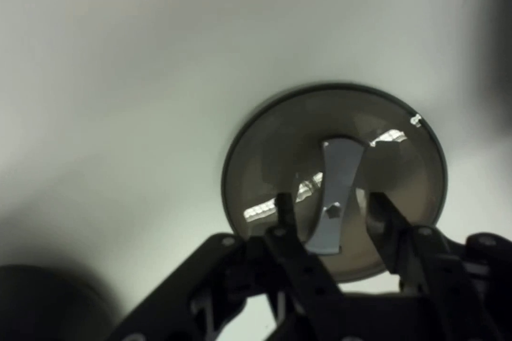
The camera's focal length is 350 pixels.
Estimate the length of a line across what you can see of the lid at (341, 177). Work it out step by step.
Real size ~ 11.0 cm
Edges: (241, 131), (435, 221)
Size in pixels = sqrt((435 - 241)**2 + (221 - 131)**2) = 214 px
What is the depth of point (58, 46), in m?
0.16
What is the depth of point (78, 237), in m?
0.21
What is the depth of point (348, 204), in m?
0.17
